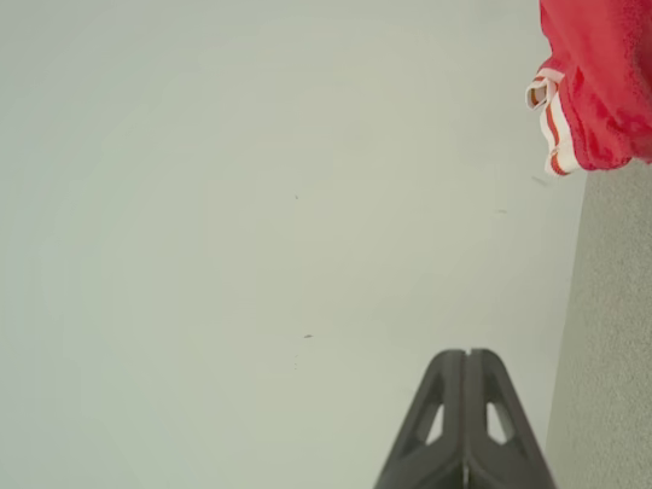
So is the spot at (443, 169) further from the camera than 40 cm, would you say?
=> Yes.
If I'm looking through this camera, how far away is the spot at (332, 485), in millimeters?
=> Looks like 719 mm.
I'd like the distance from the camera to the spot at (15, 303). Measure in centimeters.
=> About 67.9 cm from the camera.
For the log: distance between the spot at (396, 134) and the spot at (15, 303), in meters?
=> Somewhere around 0.418 m.
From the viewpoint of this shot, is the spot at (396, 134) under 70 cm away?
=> Yes.
